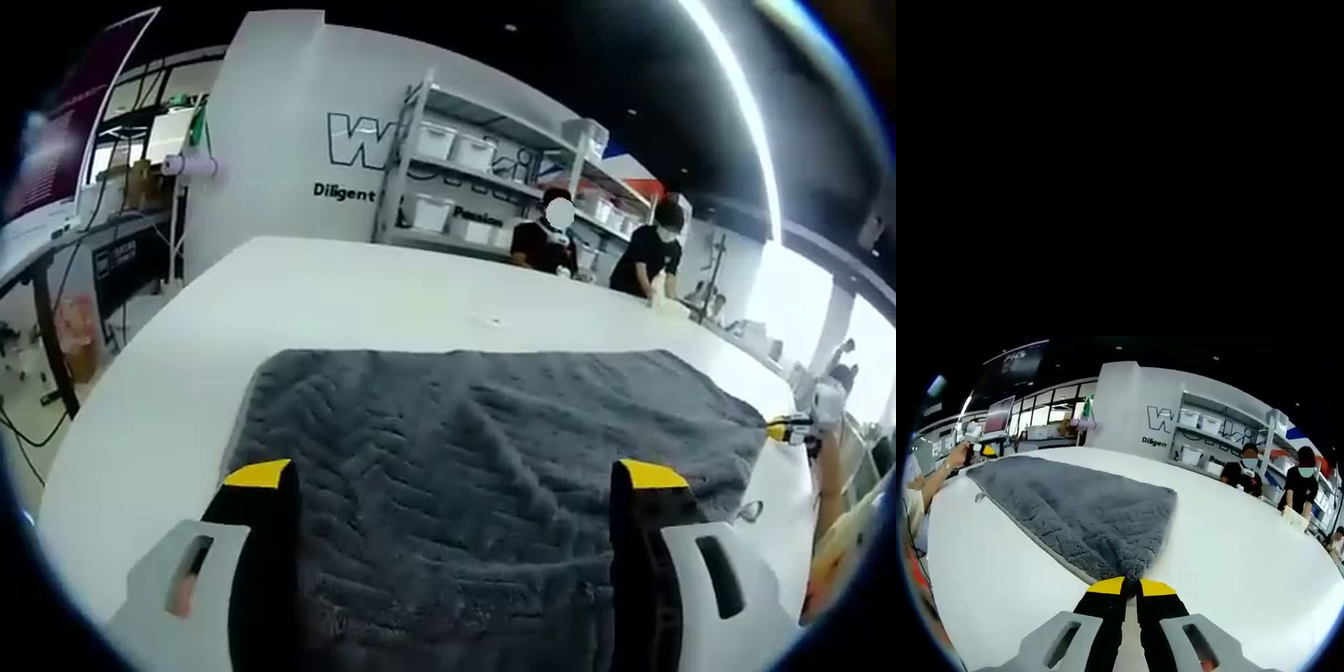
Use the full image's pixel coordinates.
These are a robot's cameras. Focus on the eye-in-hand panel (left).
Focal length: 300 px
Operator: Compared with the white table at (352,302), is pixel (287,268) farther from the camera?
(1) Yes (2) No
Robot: (1)
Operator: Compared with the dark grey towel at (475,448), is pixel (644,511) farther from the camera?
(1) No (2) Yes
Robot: (1)
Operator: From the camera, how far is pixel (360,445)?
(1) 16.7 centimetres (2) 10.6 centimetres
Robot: (1)
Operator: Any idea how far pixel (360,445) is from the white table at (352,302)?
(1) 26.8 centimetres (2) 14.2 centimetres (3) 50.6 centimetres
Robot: (1)
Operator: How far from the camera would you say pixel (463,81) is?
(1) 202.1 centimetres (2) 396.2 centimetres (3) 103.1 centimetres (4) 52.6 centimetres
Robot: (1)
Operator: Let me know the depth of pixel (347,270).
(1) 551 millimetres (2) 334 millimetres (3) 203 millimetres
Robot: (1)
